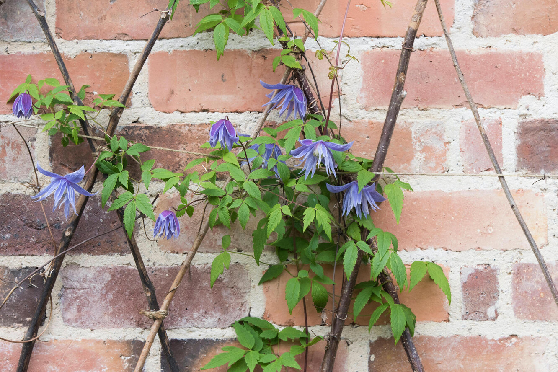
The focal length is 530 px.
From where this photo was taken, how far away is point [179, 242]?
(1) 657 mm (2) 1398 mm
(1) 657 mm
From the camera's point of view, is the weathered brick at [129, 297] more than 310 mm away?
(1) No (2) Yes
(2) Yes
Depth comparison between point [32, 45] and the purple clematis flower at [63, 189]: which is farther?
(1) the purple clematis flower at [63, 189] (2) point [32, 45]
(2) point [32, 45]
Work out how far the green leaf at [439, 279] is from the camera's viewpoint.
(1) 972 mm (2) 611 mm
(2) 611 mm
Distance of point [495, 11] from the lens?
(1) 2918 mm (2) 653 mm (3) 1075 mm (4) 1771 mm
(2) 653 mm
